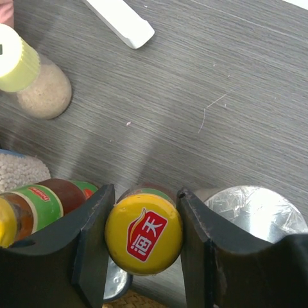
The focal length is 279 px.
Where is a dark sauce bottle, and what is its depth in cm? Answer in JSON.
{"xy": [144, 234], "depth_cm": 10.9}
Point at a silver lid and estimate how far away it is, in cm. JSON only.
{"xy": [259, 208], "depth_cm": 15.1}
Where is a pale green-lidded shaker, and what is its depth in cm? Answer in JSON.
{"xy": [2, 55], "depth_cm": 21.8}
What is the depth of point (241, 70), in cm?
31.9
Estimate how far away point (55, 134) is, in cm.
32.0
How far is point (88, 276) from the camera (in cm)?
8.8
